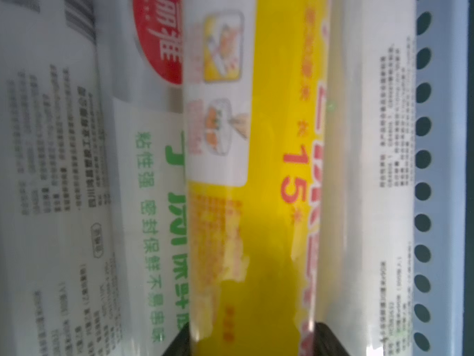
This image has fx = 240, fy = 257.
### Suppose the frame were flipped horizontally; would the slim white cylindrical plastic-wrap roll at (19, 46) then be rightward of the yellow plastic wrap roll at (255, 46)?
Yes.

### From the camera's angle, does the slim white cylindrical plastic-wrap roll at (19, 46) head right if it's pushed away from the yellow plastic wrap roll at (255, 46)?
No.

